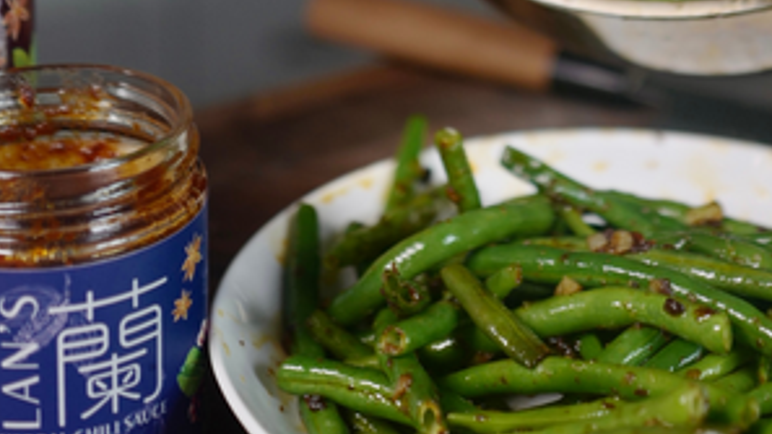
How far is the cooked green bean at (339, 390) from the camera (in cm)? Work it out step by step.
Edges: (276, 380), (409, 415)
Actual span ≈ 3.3 cm
Span in the image = sqrt((409 - 276)^2 + (415 - 380)^2) = 138 px
Focal length ≈ 2720 px
Depth = focal length * actual span / span in the image = 2720 * 3.3 / 138 = 65.0 cm
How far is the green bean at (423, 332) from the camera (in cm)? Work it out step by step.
Edges: (377, 351), (460, 310)
Actual span ≈ 2.2 cm
Span in the image = sqrt((460 - 377)^2 + (351 - 310)^2) = 93 px
Depth = focal length * actual span / span in the image = 2720 * 2.2 / 93 = 64.3 cm
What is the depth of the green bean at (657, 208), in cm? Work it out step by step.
Edges: (606, 194), (721, 207)
Actual span ≈ 3.1 cm
Span in the image = sqrt((721 - 606)^2 + (207 - 194)^2) = 116 px
Depth = focal length * actual span / span in the image = 2720 * 3.1 / 116 = 72.7 cm
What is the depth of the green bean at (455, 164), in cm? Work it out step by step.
Edges: (445, 127), (469, 211)
Actual span ≈ 2.3 cm
Span in the image = sqrt((469 - 445)^2 + (211 - 127)^2) = 87 px
Depth = focal length * actual span / span in the image = 2720 * 2.3 / 87 = 71.9 cm
